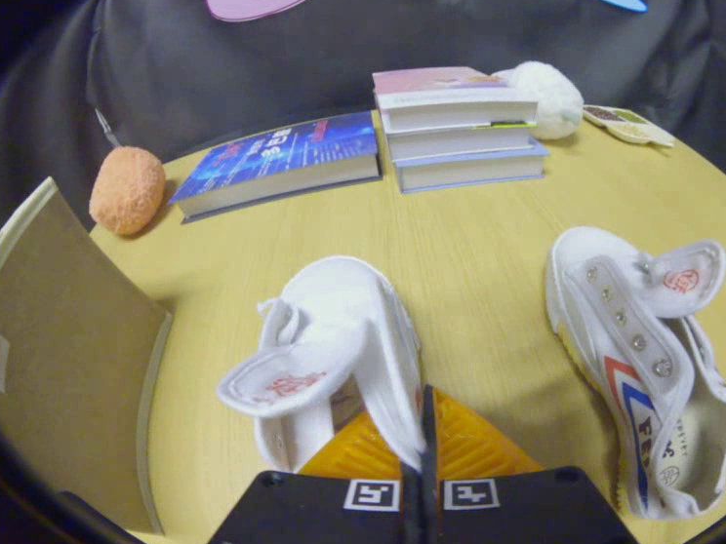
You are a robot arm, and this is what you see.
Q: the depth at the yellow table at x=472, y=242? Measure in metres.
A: 0.256m.
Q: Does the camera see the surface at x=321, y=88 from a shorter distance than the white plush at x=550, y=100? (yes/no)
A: No
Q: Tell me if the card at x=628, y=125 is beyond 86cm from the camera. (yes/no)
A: No
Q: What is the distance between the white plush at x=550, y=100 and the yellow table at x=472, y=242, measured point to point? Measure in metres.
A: That's roughly 0.254m.
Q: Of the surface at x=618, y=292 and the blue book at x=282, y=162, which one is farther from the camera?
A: That would be the blue book at x=282, y=162.
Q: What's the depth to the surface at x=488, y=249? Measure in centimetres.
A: The surface at x=488, y=249 sits about 24.7cm away.
